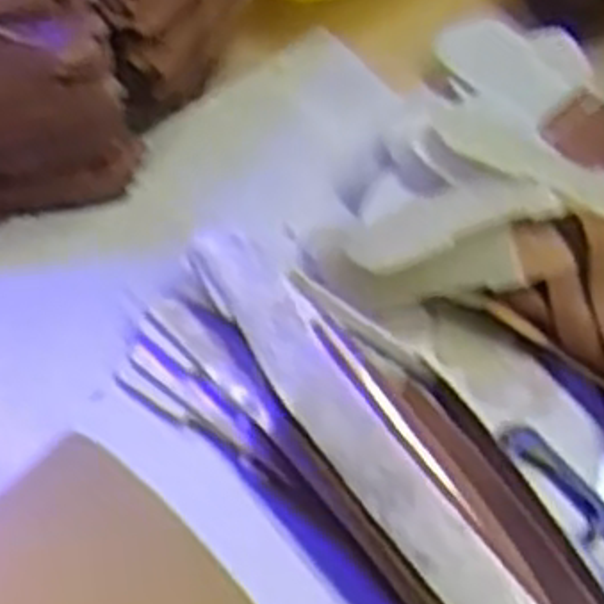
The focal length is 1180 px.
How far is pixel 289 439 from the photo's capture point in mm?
346

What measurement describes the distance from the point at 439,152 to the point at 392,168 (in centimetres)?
2.1

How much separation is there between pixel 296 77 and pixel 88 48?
0.341 ft

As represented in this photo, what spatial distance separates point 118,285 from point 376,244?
0.090m

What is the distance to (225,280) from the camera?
35.8 cm

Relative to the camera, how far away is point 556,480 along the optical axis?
352 millimetres

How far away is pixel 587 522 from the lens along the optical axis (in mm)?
345

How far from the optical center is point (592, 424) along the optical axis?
36.3 centimetres

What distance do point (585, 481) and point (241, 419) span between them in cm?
10.6

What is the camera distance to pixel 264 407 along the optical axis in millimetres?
353

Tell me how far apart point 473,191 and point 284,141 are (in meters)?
0.087

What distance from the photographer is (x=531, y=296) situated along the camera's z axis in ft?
1.202

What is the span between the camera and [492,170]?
36.3 centimetres

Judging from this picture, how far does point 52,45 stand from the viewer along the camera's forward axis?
0.361 meters

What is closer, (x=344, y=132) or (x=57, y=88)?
(x=57, y=88)

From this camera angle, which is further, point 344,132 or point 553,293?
point 344,132

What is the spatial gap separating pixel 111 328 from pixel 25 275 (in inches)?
1.48

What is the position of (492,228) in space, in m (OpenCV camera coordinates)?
(0.057, -0.021, 0.357)

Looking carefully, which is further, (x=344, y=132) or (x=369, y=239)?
(x=344, y=132)

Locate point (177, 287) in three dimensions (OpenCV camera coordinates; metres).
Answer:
(-0.041, -0.004, 0.386)

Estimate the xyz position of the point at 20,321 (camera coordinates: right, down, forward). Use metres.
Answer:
(-0.095, 0.007, 0.395)
